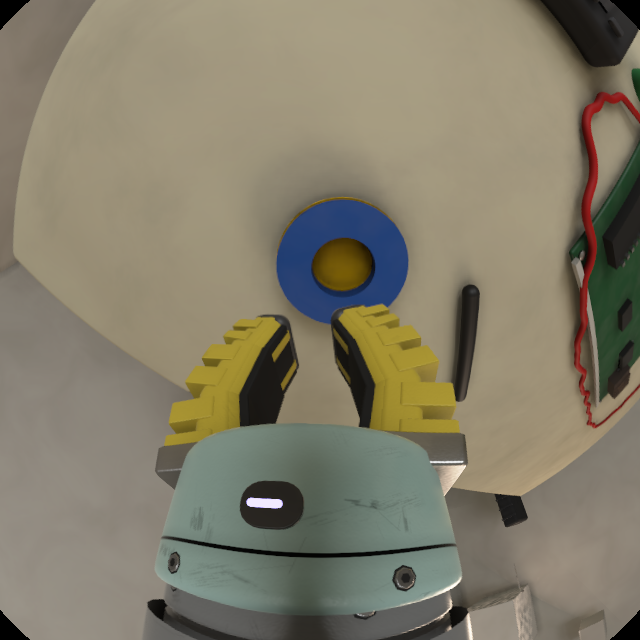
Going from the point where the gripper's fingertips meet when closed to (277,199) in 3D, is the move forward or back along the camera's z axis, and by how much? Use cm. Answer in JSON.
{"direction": "forward", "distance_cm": 6.9}

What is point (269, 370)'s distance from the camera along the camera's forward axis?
0.321 feet

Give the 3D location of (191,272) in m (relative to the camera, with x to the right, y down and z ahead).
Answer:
(-0.119, -0.044, 0.218)

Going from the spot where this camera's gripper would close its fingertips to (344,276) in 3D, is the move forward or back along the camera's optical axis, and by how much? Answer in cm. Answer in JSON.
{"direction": "forward", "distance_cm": 9.3}

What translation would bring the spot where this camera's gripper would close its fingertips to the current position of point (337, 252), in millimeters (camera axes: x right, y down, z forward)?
(17, -67, 81)

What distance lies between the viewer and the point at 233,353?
93 millimetres

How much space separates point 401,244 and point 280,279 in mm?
94

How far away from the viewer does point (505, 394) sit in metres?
0.322

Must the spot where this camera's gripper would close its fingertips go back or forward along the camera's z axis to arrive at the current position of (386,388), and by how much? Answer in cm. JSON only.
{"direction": "back", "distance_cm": 4.6}

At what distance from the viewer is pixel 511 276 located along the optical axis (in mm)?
219

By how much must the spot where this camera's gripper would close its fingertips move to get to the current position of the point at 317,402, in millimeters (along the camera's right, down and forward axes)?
(0, 88, 194)

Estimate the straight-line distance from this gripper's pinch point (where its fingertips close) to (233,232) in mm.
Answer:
138

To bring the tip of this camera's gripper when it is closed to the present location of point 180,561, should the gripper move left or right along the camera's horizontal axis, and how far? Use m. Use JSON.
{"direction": "left", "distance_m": 0.019}

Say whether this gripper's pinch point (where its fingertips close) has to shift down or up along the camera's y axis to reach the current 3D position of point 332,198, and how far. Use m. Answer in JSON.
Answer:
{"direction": "up", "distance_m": 0.101}

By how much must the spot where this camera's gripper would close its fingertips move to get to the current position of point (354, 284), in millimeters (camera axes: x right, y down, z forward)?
(32, -44, 96)

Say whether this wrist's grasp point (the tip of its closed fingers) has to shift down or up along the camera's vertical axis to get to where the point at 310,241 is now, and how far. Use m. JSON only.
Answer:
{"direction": "up", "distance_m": 0.070}

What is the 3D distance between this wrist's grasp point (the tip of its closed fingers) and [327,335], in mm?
139

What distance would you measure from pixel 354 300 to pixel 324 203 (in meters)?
0.078

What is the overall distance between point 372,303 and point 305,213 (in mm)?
88

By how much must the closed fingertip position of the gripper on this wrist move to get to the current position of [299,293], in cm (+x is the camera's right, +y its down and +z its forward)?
(-1.3, -3.5, 8.3)
